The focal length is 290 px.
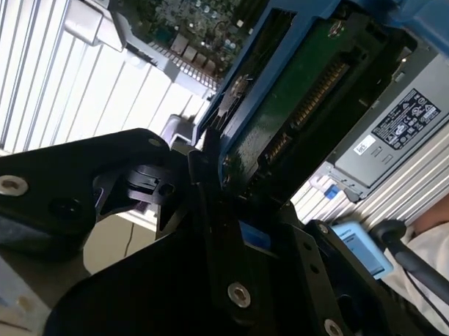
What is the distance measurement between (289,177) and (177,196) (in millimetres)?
44

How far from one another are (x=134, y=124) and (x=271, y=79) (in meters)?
0.442

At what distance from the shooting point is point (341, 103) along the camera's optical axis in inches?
3.75

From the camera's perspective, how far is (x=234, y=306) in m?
0.064

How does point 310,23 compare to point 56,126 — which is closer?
point 310,23

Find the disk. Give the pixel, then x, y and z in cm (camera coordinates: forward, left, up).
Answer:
(282, 110), at (10.7, -2.1, 2.1)

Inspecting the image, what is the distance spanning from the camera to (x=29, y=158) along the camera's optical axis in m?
0.075

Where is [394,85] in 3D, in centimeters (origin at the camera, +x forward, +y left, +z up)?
(34.4, -20.2, 9.8)

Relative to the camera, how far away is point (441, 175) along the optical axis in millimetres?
582

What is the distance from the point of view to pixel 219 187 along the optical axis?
0.104 m

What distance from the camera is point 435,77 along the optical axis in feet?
1.048

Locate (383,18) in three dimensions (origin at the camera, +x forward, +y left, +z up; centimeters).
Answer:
(8.5, -4.7, 4.4)

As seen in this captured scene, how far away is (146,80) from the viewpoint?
18.85 inches

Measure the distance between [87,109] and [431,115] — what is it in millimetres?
514

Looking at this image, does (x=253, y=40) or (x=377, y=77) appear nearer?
(x=377, y=77)

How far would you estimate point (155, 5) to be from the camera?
40.9cm

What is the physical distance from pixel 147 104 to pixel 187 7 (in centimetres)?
17.0

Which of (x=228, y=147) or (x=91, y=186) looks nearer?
(x=91, y=186)
